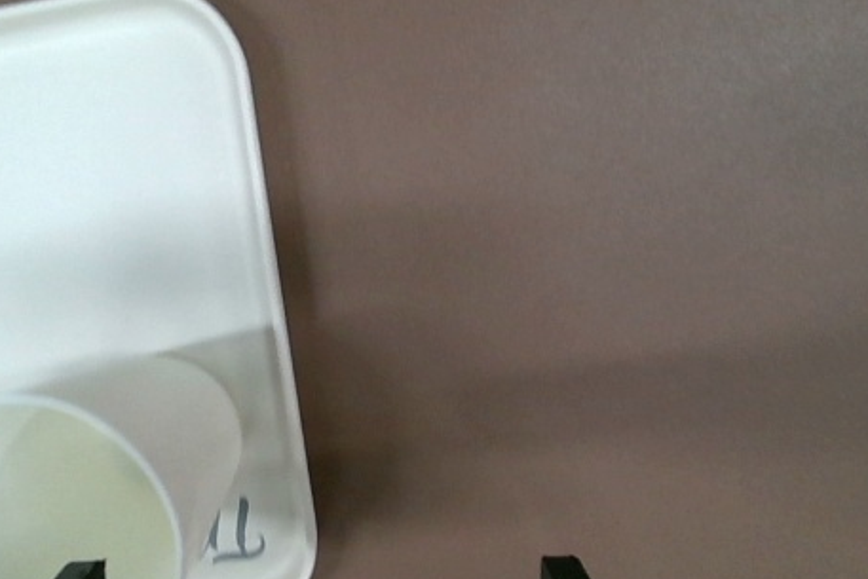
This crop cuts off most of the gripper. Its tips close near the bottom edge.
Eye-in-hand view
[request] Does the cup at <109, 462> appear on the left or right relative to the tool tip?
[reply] left
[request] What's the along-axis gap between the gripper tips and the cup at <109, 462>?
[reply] 10.1 centimeters
